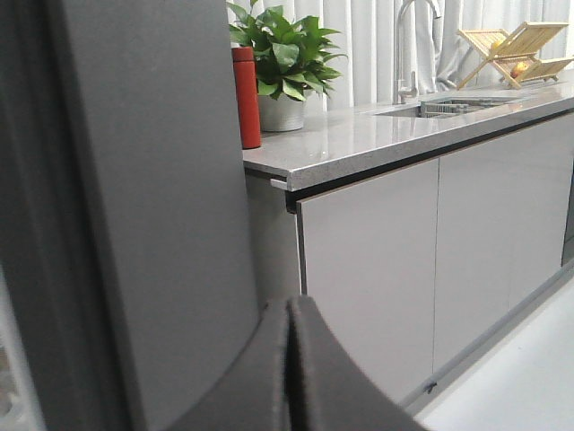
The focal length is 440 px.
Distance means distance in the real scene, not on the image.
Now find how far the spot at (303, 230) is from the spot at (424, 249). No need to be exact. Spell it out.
Five hundred eighteen millimetres
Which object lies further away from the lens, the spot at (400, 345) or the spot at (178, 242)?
The spot at (400, 345)
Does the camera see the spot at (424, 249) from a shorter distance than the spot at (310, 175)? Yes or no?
No
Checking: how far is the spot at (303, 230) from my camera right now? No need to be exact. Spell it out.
Nine hundred four millimetres
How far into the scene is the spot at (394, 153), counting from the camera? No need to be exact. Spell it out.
One thousand thirty-four millimetres
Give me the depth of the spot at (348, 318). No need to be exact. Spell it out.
One thousand sixty-three millimetres
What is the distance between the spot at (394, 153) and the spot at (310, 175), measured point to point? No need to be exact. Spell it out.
Two hundred fifty-eight millimetres
